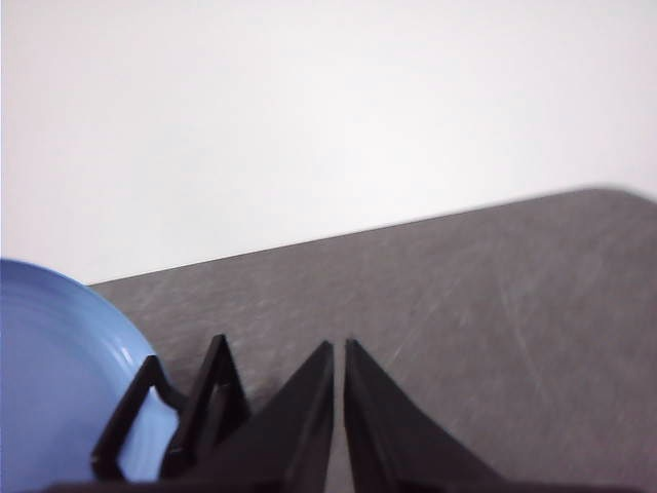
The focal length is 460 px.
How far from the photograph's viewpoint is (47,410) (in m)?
0.309

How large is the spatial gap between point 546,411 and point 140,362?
296 mm

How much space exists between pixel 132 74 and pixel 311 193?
0.939 feet

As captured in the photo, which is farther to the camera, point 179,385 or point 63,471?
point 179,385

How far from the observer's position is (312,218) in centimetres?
71.5

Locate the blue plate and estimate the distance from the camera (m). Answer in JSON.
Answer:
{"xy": [56, 381], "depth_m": 0.321}

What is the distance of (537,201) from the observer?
2.355 feet

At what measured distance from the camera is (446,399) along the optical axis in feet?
1.143

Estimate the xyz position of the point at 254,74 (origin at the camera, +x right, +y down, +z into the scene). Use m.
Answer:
(-0.110, -0.227, 0.618)

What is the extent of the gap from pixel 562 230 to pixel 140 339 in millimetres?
504

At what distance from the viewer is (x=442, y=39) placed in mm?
607

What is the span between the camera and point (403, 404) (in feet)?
0.285

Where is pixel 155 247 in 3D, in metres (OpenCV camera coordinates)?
(-0.283, 0.003, 0.726)

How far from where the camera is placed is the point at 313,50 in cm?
60.8

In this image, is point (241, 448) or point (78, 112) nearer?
point (241, 448)

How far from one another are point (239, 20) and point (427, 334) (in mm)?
451

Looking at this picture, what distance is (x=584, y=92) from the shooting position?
646 millimetres

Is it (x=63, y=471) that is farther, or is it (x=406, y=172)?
(x=406, y=172)
